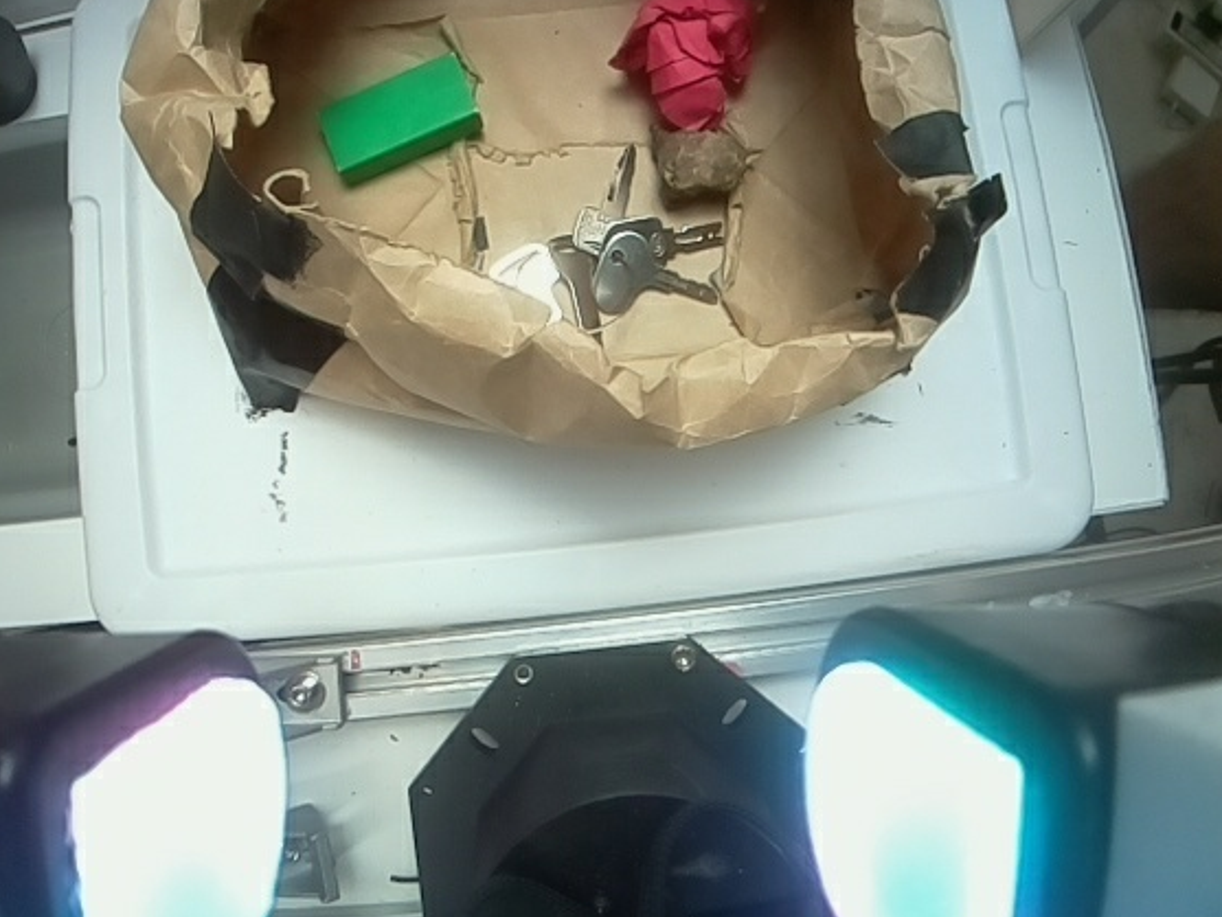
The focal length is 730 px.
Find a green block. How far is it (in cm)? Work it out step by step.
Location: (398, 119)
Edges: (330, 149), (469, 90)
Apparent size = √((469 - 330)² + (149 - 90)²) = 151 px
Physical size ≈ 6.1 cm
Distance from the camera = focal length · physical size / apparent size = 730 · 6.1 / 151 = 29.5 cm
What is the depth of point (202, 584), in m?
0.285
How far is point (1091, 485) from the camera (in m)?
0.288
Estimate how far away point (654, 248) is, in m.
0.296
